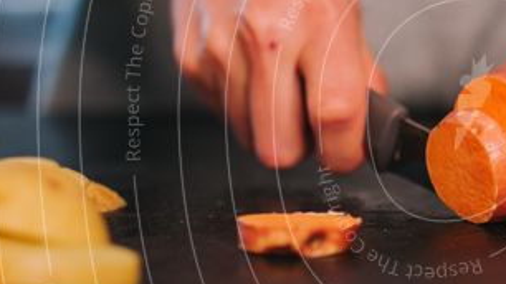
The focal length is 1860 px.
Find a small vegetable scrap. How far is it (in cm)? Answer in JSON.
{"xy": [296, 233], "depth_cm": 77.3}
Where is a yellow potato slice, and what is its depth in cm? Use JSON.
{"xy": [48, 268], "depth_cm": 70.2}
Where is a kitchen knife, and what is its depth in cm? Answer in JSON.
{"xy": [409, 152], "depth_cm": 87.6}
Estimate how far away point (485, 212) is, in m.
0.812
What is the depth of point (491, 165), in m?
0.801
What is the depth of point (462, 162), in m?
0.819
